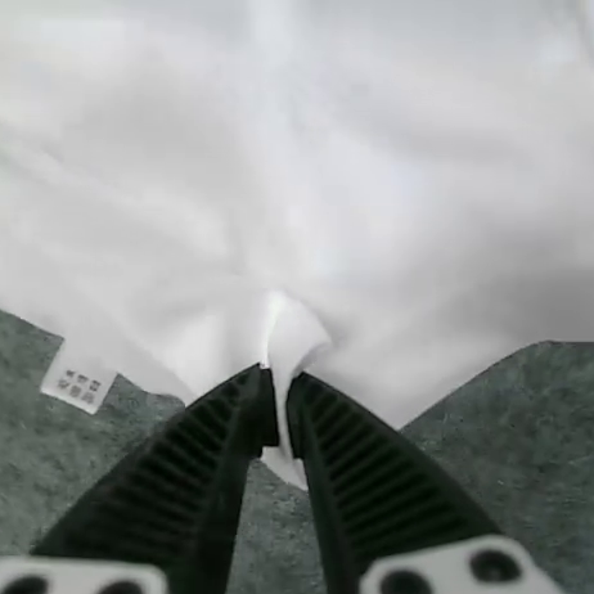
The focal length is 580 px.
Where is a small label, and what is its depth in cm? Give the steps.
Location: (79, 383)
Edge pixels: (50, 363), (107, 393)
Apparent size = √((107 - 50)² + (393 - 363)²) = 64 px
Real size ≈ 2.0 cm
Distance = focal length · real size / apparent size = 580 · 2.0 / 64 = 18.1 cm
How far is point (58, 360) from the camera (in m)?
0.186
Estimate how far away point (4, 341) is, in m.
0.184
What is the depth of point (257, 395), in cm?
12.3
